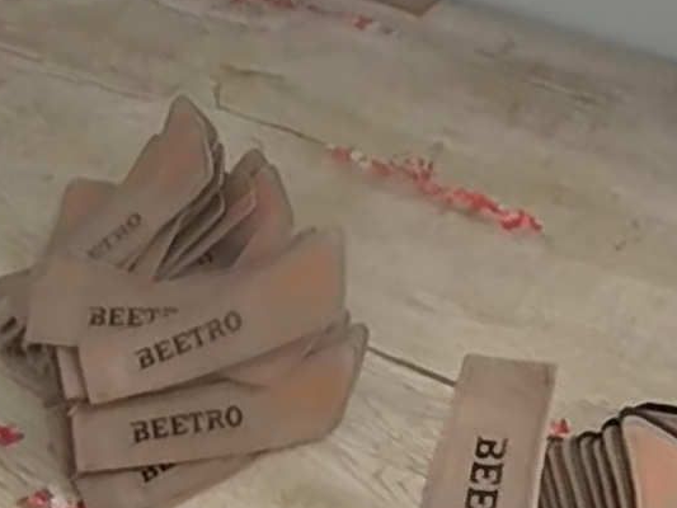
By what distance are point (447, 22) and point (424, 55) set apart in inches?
2.20

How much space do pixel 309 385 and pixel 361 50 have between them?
1.292 feet

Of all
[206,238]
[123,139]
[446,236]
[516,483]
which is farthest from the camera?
[123,139]

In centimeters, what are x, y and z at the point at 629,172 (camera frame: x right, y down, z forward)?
(21.7, -6.1, 72.3)

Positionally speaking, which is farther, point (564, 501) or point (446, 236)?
point (446, 236)

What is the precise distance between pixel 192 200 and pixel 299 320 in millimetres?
116

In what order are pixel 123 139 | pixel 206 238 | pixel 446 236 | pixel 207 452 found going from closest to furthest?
pixel 207 452, pixel 206 238, pixel 446 236, pixel 123 139

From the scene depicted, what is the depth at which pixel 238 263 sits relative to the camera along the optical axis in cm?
57.7

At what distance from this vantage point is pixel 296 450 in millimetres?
544

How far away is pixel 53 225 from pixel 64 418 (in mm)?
194

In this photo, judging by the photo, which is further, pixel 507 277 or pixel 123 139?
pixel 123 139

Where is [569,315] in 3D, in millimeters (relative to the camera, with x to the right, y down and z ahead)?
(149, 40, 619)

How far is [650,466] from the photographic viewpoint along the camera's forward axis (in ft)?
1.506

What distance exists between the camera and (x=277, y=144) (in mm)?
745

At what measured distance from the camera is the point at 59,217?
26.62 inches

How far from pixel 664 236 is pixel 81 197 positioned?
41.5 centimetres

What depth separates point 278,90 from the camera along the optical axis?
2.609 feet

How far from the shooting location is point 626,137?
754mm

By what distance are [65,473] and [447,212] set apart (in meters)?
0.323

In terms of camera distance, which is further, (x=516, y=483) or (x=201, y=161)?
(x=201, y=161)

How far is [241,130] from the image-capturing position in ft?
2.480

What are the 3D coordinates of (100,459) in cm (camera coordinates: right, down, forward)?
(-13.3, 11.4, 51.9)

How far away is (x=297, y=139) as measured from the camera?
751 mm
